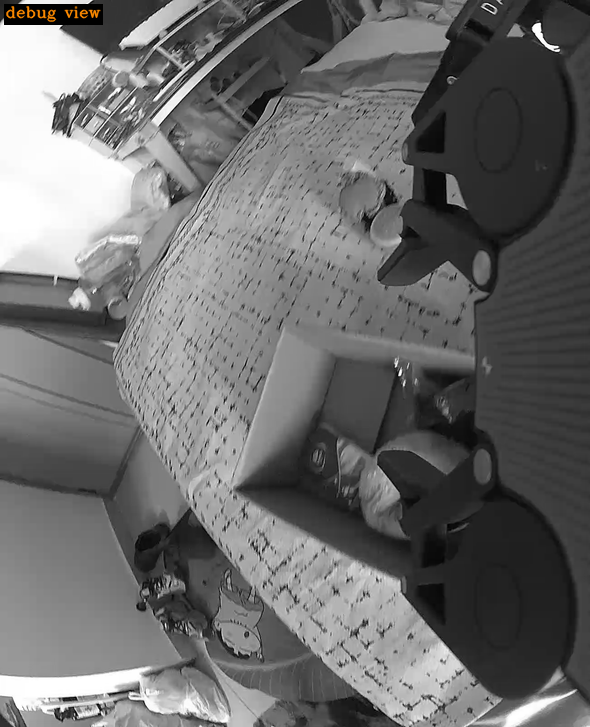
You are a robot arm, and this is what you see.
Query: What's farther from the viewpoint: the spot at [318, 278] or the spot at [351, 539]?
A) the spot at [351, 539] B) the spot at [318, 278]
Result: B
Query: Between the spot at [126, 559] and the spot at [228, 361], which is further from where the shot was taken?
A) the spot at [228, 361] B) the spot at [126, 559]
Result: B
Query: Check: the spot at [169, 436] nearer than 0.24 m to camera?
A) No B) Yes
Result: A
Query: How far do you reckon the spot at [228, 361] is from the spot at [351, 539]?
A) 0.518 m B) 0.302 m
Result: B
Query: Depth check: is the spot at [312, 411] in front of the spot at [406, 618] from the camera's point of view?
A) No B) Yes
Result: A
